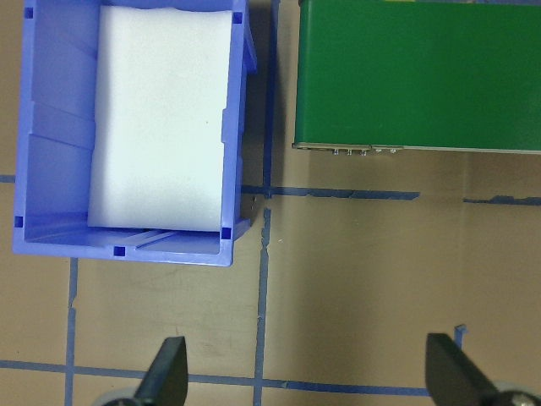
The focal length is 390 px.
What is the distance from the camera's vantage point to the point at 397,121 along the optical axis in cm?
40.4

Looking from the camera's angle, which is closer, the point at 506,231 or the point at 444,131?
the point at 444,131

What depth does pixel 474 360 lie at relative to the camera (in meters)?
0.47

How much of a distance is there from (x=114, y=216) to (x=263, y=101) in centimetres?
22.3

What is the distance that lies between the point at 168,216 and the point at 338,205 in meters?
0.20

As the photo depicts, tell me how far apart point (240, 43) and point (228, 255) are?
189 millimetres

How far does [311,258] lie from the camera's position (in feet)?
1.58

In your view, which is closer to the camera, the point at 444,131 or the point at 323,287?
the point at 444,131

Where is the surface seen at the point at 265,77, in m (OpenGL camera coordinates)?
(-0.011, 0.154, -0.479)

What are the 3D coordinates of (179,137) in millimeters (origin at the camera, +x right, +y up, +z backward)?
(-108, 76, -449)

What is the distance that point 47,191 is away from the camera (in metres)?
0.38

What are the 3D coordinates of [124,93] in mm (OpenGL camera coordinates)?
(-171, 127, -450)

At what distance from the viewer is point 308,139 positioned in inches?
16.09

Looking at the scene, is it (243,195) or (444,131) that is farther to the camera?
(243,195)

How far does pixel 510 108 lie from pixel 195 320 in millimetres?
428

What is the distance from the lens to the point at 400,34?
402mm

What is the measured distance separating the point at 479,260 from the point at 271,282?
25.1 cm

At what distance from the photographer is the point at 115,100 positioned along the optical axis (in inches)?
17.74

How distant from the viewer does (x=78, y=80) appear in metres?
0.42

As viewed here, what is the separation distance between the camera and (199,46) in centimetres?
44.8

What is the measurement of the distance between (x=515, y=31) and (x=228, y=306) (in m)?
0.44
